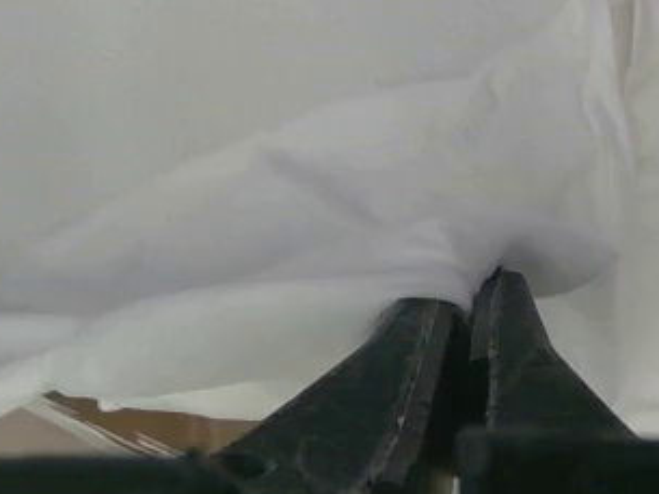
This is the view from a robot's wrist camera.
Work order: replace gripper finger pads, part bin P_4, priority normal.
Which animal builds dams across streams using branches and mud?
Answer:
The beaver
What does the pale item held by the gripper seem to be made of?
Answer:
It seems to be made of a soft, thin fabric.
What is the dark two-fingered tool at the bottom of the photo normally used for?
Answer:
It is normally used for grasping and holding objects.
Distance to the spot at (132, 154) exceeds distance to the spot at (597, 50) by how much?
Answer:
The spot at (132, 154) sits 78 mm further back.
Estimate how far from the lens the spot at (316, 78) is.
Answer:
Estimated at 428 mm.
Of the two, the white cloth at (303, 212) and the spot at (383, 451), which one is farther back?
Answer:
It's the white cloth at (303, 212).
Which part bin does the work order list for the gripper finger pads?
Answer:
The work order lists part bin P_4.
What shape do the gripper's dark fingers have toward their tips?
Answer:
Tapered, narrowing toward the tips
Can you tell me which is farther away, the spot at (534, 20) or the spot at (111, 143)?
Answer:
The more distant is the spot at (111, 143).
